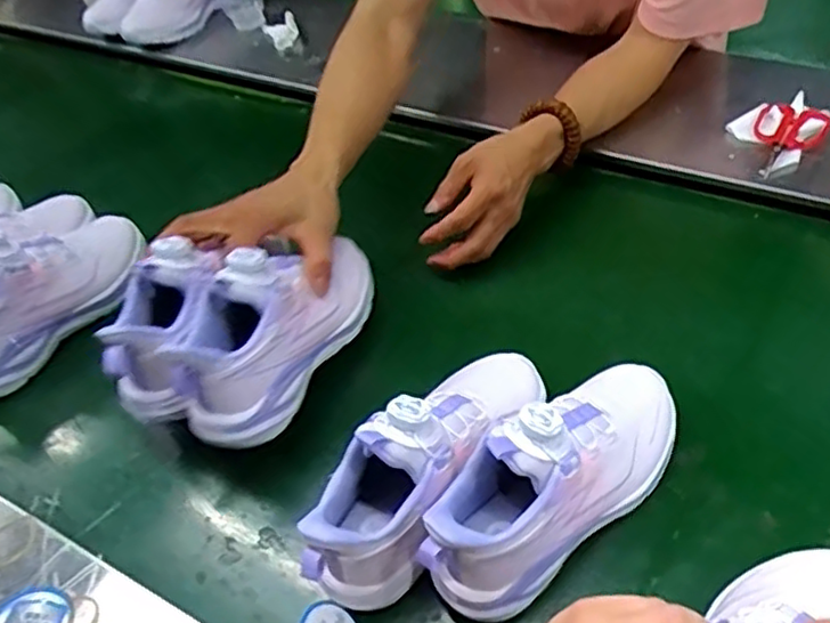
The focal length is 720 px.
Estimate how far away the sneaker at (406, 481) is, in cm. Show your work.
Edge pixels: (513, 352), (334, 602)
True size across the line of sight ≈ 21.6 cm
Apparent size = √((513 − 334)² + (602 − 352)²) = 307 px
Depth = focal length × true size / apparent size = 720 × 21.6 / 307 = 50.7 cm
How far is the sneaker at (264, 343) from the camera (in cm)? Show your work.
Edge pixels: (349, 238), (196, 438)
True size across the line of sight ≈ 19.9 cm
Apparent size = √((349 − 196)² + (438 − 238)²) = 252 px
Depth = focal length × true size / apparent size = 720 × 19.9 / 252 = 56.9 cm
